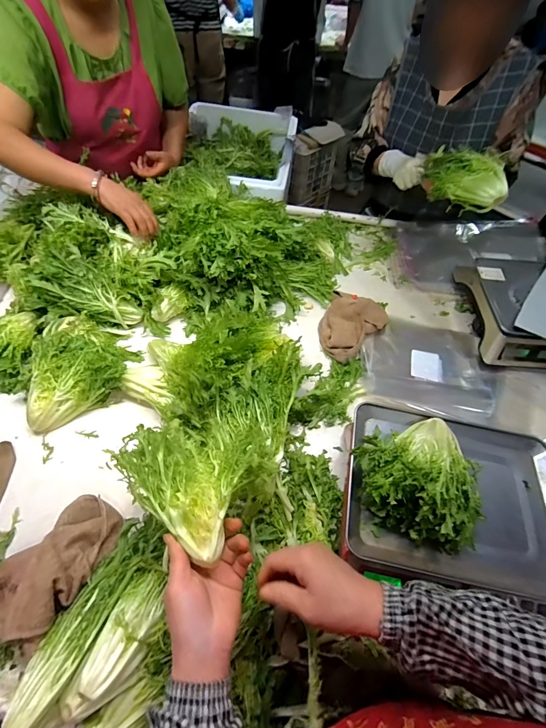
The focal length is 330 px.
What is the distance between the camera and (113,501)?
568 mm

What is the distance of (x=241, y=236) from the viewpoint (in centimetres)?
72.5

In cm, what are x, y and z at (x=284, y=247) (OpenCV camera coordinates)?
(2.9, -29.7, 83.0)

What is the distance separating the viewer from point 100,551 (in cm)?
48.5

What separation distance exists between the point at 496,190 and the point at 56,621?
0.98m

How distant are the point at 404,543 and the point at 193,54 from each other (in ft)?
9.16

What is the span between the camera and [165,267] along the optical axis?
2.329ft

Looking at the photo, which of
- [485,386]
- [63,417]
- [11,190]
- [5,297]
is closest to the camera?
[63,417]

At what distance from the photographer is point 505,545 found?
463 millimetres

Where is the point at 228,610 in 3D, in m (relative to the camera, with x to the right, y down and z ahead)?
(-0.048, 0.270, 0.356)

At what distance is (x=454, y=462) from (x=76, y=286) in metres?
0.79

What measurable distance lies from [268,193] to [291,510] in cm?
92.8

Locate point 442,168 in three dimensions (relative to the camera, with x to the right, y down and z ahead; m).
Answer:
(0.377, -0.435, 0.724)

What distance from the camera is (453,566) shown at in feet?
1.46

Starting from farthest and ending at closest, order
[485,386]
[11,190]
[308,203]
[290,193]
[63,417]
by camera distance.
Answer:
[308,203], [290,193], [11,190], [485,386], [63,417]

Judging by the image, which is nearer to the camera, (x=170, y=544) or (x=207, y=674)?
(x=207, y=674)

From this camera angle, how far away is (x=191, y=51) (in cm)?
202.8

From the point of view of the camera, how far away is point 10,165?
668 mm

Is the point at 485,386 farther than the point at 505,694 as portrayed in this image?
Yes

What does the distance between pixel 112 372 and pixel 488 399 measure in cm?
75.7

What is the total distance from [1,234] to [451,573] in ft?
3.79

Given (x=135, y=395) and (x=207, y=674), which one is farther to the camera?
(x=135, y=395)

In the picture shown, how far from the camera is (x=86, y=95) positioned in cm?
78.7
